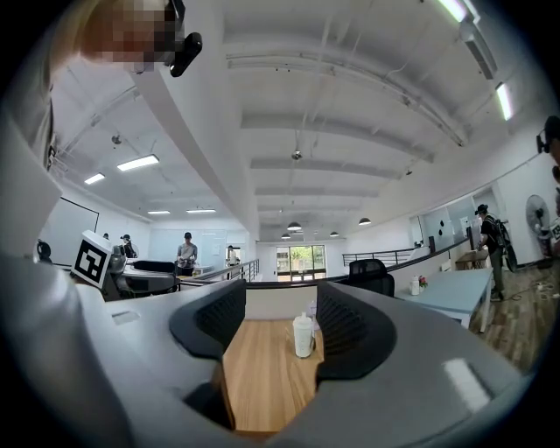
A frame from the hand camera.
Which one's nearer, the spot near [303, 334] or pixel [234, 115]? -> The spot near [303, 334]
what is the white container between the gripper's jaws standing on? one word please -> table
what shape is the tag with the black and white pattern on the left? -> it's roughly square.
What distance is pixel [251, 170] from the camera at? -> 389 cm
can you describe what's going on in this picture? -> a wide fisheye view shows a gripper with dark ribbed jaws around a white container on a wooden surface, in a big white room with a few people standing around.
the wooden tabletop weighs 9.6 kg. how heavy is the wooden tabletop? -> it weighs 9.6 kg.
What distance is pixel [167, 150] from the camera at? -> 256 cm
